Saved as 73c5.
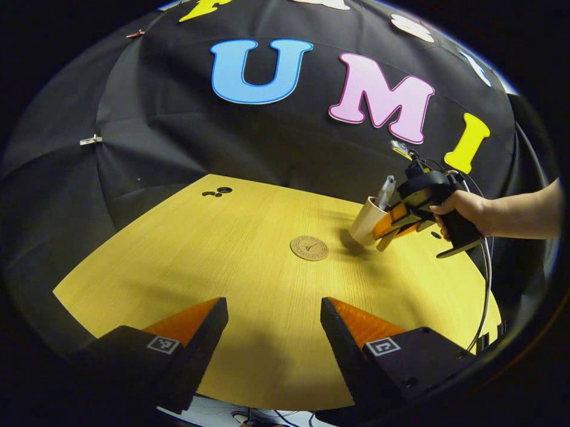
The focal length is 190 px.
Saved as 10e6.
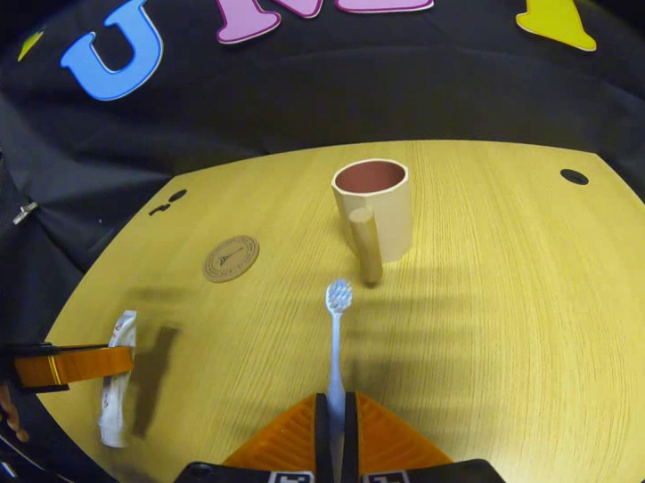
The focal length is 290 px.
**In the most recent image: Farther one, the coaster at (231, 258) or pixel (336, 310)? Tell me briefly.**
The coaster at (231, 258), I'd say.

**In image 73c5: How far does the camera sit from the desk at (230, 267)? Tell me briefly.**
Around 0.332 meters.

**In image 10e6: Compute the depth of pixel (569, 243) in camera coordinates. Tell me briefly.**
About 0.259 meters from the camera.

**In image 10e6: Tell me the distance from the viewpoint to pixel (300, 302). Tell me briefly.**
Approximately 0.303 meters.

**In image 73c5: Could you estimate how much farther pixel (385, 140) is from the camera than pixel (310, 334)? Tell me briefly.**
0.320 meters, approximately.

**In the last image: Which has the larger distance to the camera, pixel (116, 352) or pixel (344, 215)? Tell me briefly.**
I'd go with pixel (344, 215).

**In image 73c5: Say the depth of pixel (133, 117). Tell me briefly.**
That's 0.449 meters.

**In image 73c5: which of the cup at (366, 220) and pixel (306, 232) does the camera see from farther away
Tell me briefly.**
Pixel (306, 232) sits farther back.

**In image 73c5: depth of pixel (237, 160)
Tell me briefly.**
Close to 0.682 meters.

